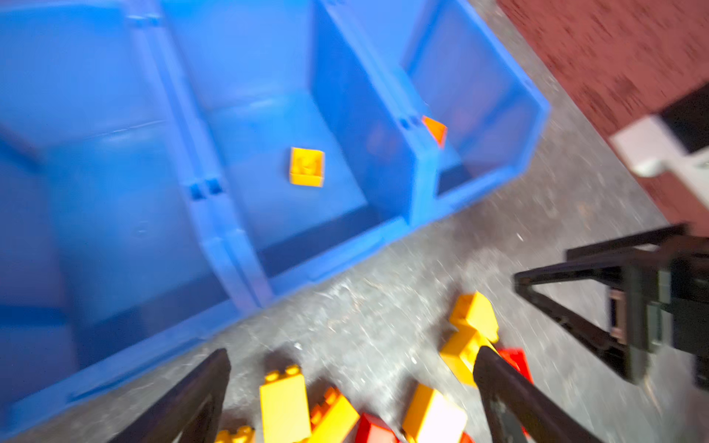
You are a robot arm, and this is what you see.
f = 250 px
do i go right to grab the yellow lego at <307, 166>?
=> no
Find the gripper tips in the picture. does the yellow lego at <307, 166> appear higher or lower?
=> higher
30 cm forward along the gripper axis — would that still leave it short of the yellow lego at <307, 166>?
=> no
